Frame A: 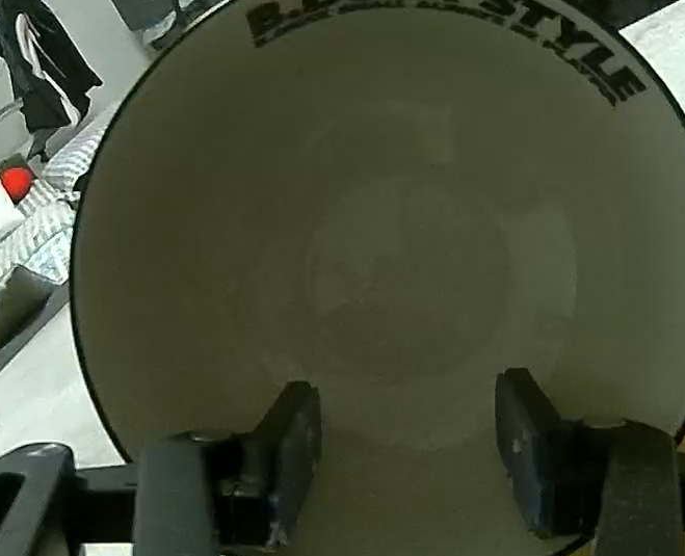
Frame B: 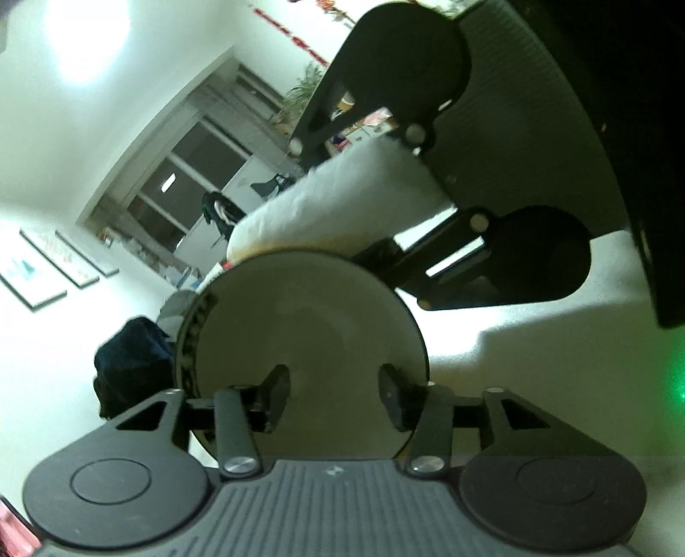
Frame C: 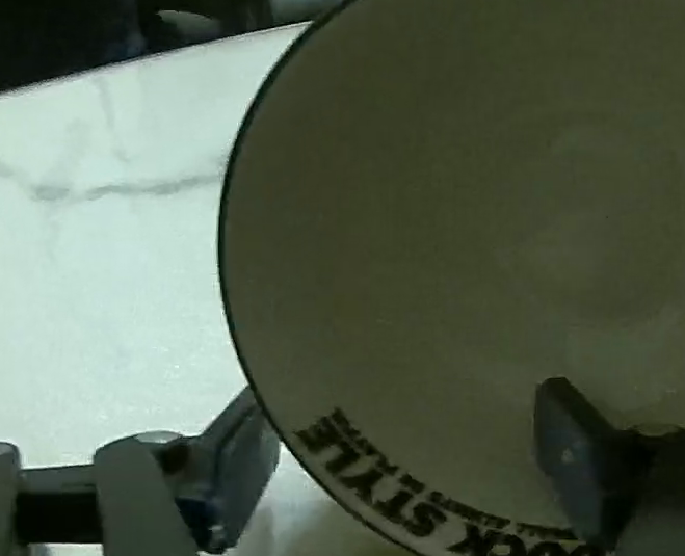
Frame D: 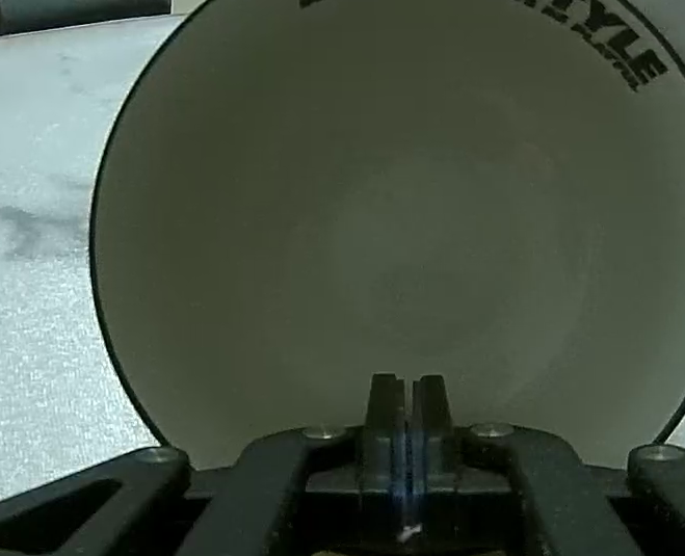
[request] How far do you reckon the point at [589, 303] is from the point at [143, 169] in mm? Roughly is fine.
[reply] 85 mm
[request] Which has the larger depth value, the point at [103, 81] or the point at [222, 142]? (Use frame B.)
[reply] the point at [222, 142]
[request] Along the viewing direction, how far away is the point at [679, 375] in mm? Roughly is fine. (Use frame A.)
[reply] 129 mm
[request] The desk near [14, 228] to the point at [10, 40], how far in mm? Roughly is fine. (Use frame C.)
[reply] 674 mm
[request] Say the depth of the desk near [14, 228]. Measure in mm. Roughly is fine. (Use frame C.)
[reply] 289 mm
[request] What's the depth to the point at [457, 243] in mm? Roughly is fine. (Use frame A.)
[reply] 150 mm
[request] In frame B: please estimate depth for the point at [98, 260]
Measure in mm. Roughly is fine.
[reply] 2486 mm
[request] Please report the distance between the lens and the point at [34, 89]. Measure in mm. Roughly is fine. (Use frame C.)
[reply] 401 mm
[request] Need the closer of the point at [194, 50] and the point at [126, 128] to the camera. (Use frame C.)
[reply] the point at [126, 128]
